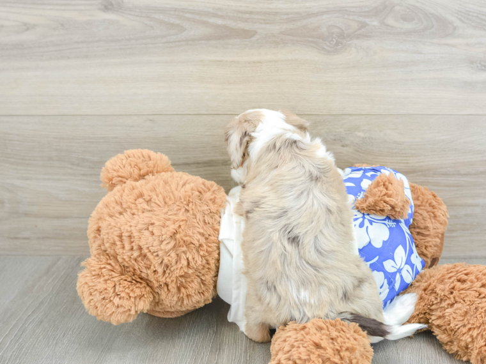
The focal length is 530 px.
Please compare the surface at column 116, row 82 and the puppy and say which is nearer to the camera.
[A] the puppy [B] the surface at column 116, row 82
A
Please report the distance between the lens and the surface at column 32, row 230.
[A] 0.759 m [B] 0.463 m
A
I'd like the distance from the camera to the surface at column 304, row 216.
[A] 0.525 m [B] 0.330 m [C] 0.207 m
A
How far away from the viewer does the surface at column 312, row 166 sit?
[A] 0.264 m [B] 1.133 m [C] 0.547 m [D] 2.345 m
C
Measure how far the surface at column 116, row 82 and the puppy seen at column 300, row 234 are from each other.
[A] 0.333 m [B] 0.070 m [C] 0.118 m [D] 0.198 m
A
